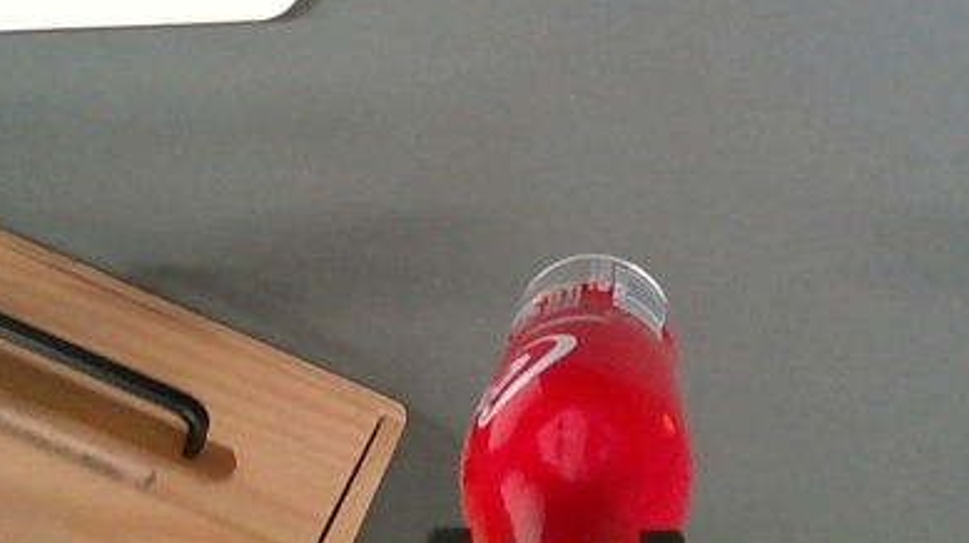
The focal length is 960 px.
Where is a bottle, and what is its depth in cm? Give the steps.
Pixel: (574, 442)
Endpoints: (467, 524), (681, 524)
Apparent span = 681 - 467 = 214 px
Physical span ~ 4.3 cm
Depth = focal length * physical span / apparent span = 960 * 4.3 / 214 = 19.3 cm
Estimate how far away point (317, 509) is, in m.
0.536
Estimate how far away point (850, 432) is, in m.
0.652
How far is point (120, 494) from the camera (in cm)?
48.1
